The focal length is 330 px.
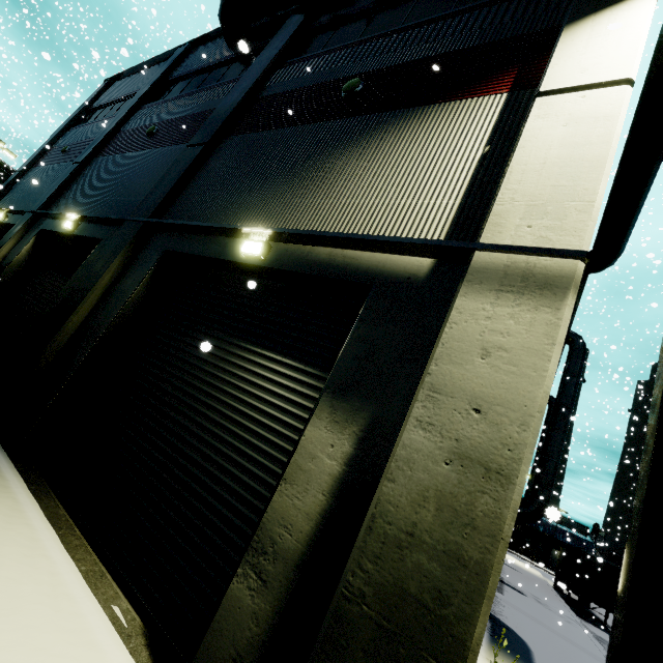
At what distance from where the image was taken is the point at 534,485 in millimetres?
19516

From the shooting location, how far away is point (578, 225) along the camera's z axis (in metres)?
3.16

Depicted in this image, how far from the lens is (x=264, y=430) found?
417 cm

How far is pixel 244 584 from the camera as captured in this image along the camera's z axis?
306 centimetres

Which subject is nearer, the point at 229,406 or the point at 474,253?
the point at 474,253

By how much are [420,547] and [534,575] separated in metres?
41.4

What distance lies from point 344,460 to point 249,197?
209 inches

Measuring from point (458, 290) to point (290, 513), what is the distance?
9.06 ft

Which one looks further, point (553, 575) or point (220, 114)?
point (553, 575)

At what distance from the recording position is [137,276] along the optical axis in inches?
268

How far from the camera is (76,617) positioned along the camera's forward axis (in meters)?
3.10

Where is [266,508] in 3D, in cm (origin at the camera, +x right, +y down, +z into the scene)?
(-65, 177, 333)

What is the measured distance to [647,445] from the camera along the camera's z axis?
171cm

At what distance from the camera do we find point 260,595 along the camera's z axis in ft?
9.74

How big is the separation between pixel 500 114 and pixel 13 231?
1536 centimetres

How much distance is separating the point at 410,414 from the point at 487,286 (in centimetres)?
147

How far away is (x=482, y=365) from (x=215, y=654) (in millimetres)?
3432

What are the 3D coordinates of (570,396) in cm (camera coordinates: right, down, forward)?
(1489, 404, 2067)

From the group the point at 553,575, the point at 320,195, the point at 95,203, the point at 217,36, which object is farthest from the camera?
the point at 553,575

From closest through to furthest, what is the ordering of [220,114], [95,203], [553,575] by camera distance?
[220,114]
[95,203]
[553,575]

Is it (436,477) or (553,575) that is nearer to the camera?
(436,477)

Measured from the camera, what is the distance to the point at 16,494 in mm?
4477

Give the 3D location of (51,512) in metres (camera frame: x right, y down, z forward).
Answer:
(-4.00, 2.58, 4.73)
